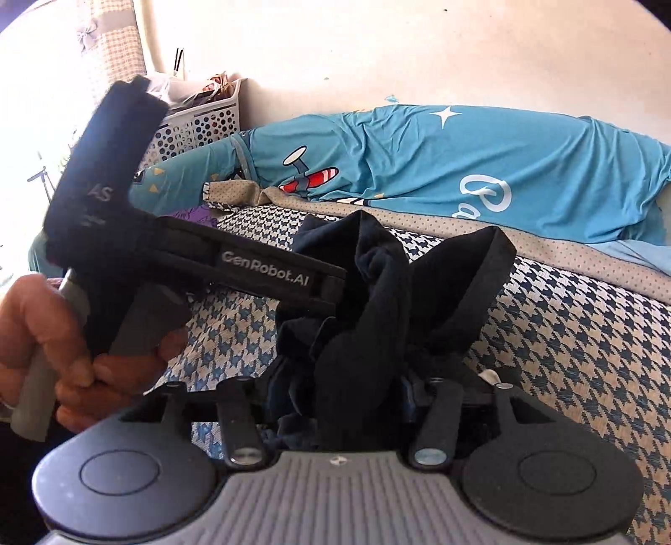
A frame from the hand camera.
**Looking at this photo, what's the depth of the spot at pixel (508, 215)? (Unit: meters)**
around 0.355 m

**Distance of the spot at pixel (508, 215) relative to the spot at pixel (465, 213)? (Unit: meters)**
around 0.061 m

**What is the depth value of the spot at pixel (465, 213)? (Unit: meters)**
around 0.390 m

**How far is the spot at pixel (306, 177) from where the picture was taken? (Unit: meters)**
around 0.600 m

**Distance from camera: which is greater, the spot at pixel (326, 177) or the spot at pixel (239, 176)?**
the spot at pixel (239, 176)

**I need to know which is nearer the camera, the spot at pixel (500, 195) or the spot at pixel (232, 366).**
the spot at pixel (232, 366)

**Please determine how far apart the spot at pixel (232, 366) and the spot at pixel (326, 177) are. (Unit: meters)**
around 0.410 m

